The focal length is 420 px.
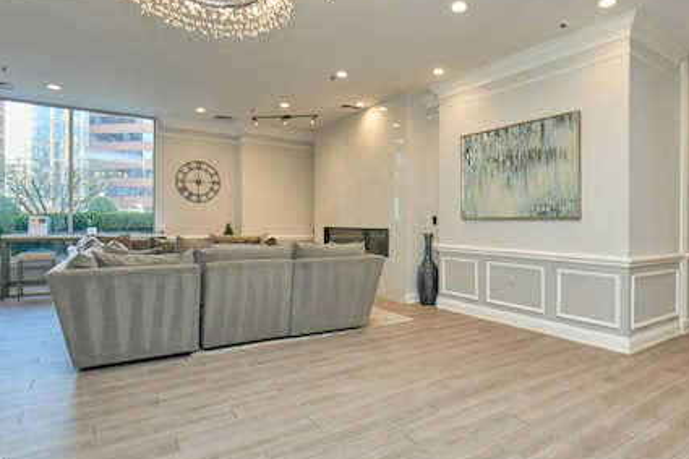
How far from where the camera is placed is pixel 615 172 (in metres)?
3.69

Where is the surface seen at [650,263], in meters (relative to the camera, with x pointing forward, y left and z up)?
(3.76, -2.94, -0.32)

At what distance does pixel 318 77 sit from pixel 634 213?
13.1ft

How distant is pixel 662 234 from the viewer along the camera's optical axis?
3.93 metres

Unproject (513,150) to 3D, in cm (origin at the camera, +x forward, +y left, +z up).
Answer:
(465, -194, 90)

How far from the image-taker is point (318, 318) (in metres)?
4.30

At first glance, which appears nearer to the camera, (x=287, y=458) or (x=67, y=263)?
(x=287, y=458)

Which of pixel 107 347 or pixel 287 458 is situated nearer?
pixel 287 458

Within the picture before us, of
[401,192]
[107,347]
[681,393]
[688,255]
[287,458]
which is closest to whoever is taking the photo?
[287,458]

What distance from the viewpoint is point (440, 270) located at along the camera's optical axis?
577 cm

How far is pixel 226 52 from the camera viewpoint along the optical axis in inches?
192

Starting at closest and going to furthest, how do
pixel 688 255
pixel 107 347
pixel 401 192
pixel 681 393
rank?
pixel 681 393, pixel 107 347, pixel 688 255, pixel 401 192

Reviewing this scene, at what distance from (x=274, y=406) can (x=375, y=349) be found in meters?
1.34

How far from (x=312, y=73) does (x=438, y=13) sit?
2143 mm

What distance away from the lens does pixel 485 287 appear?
4.99m

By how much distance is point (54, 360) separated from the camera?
3.71m

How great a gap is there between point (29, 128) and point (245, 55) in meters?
4.60

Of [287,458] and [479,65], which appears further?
[479,65]

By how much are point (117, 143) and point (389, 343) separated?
645 centimetres

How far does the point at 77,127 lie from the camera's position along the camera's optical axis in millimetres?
7652

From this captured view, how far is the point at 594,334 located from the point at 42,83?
24.8ft

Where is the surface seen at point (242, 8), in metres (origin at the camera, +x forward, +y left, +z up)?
(3.10, 0.70, 1.56)

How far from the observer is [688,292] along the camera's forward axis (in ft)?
13.7
